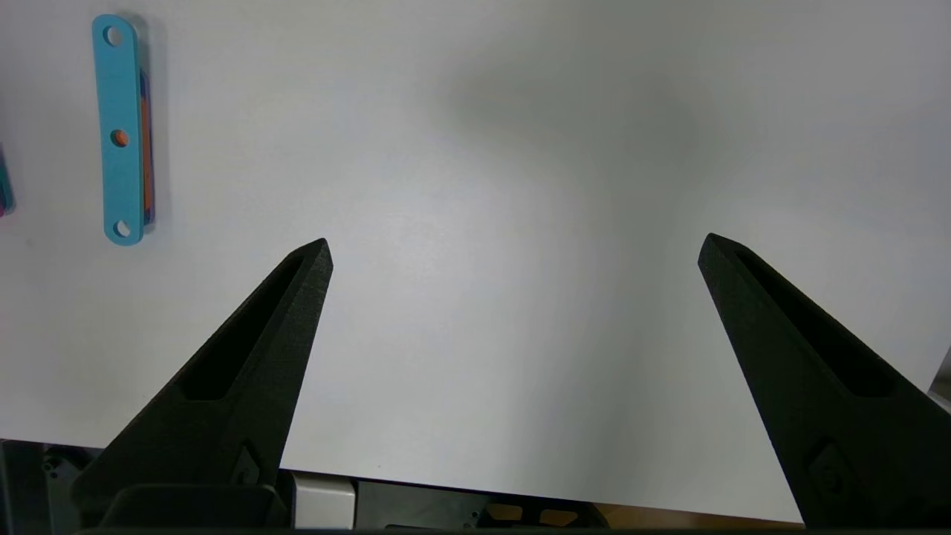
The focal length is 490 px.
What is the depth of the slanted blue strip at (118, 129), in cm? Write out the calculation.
Physical size ≈ 2.1 cm
Opposite edges: (101, 130), (141, 128)
Apparent size = √((141 − 101)² + (130 − 128)²) = 40 px
Depth = focal length × physical size ÷ apparent size = 490 × 2.1 ÷ 40 = 25.7 cm
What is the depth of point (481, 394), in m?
0.31
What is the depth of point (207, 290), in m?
0.29
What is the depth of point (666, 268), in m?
0.29
